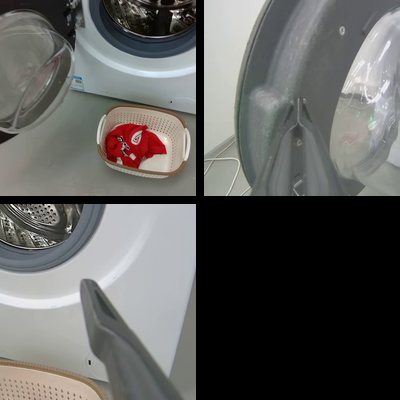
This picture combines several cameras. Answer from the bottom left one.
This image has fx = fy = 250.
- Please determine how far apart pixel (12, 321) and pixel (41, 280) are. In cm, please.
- A straight line from pixel (12, 321) to pixel (41, 280) would be 14.3 cm long.
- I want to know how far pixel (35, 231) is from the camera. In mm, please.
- The distance between the lens and pixel (35, 231) is 770 mm.
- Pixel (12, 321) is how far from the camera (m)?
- Relative to the camera, pixel (12, 321) sits at a depth of 0.562 m.
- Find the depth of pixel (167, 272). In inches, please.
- The distance from the camera to pixel (167, 272) is 16.8 in.
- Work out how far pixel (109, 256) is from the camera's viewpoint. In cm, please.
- The camera sees pixel (109, 256) at a depth of 44.0 cm.
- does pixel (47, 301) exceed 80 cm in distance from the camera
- no
